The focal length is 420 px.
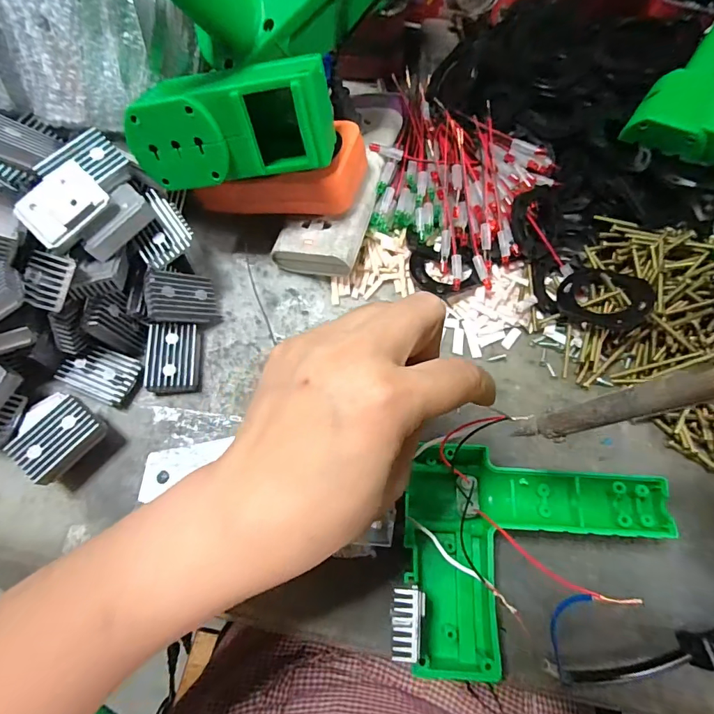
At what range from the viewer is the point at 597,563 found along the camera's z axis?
0.261 meters

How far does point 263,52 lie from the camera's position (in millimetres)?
258

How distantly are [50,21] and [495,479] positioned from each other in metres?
0.365

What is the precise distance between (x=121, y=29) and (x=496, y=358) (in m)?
0.310

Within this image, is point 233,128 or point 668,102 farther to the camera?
point 668,102

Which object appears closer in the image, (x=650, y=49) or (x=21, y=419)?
(x=21, y=419)

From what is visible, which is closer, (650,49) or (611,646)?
(611,646)

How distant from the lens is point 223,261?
0.332 metres

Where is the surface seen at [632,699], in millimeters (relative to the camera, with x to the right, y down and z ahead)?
(153, 190, 233)

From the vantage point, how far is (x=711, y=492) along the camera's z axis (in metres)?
0.276

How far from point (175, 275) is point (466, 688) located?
40.4 centimetres

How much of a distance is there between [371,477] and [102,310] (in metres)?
0.214

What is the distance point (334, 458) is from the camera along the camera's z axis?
140 millimetres

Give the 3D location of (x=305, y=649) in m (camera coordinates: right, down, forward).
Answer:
(-0.045, 0.256, 0.369)

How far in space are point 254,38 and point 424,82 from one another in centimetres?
19.4

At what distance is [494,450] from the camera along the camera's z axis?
0.937ft

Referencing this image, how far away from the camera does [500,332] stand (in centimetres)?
31.0

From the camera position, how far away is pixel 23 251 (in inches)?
9.93

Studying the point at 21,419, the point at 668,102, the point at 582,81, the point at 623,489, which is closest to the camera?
the point at 623,489

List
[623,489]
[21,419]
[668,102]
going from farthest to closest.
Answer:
[668,102] → [21,419] → [623,489]

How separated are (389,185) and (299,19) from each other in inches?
4.63

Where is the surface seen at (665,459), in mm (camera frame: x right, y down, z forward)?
(208, 69, 283)

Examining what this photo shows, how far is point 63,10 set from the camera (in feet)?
0.756
